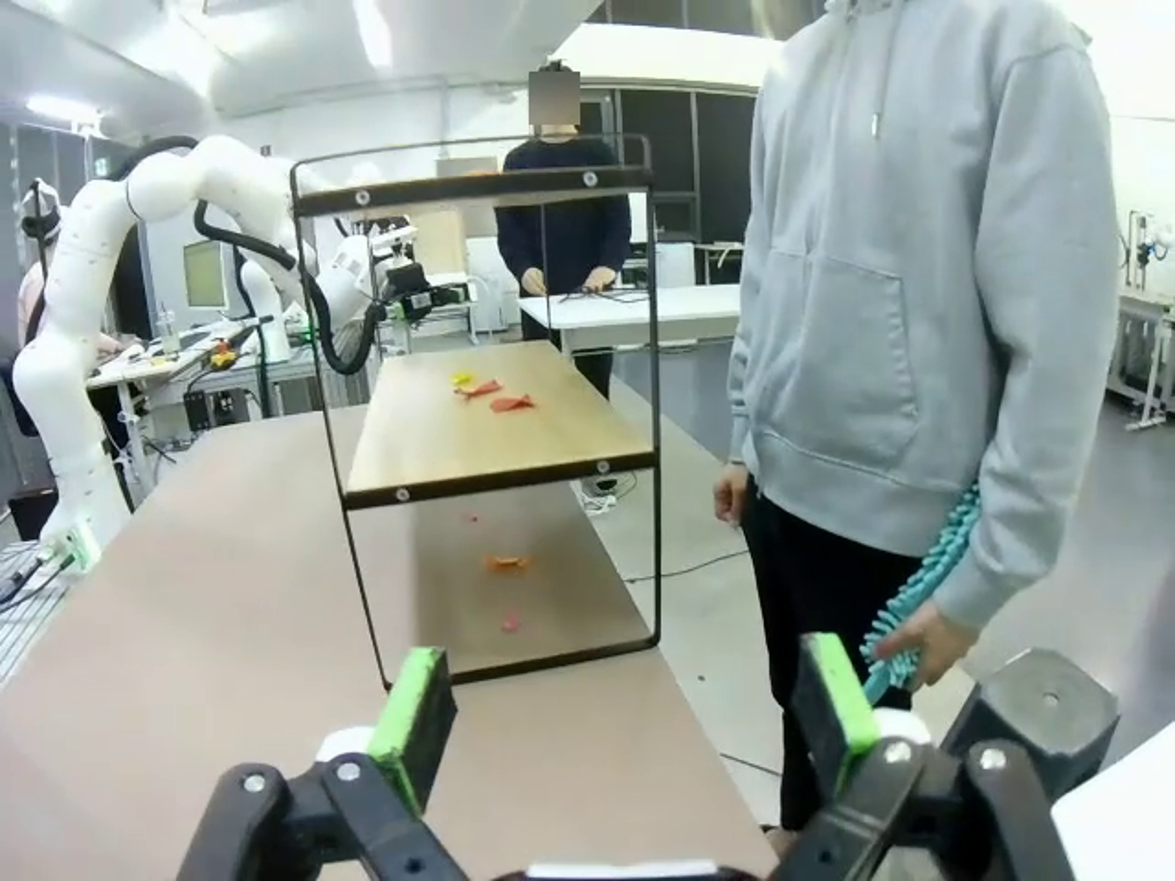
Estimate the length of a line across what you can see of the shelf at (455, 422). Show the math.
Real span: about 20.2 cm
Edge pixels: (359, 436), (607, 401)
Apparent span = sqrt((607 - 359)^2 + (436 - 401)^2) = 250 px
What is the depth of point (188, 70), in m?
3.951
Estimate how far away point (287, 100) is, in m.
5.227
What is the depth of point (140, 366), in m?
2.201
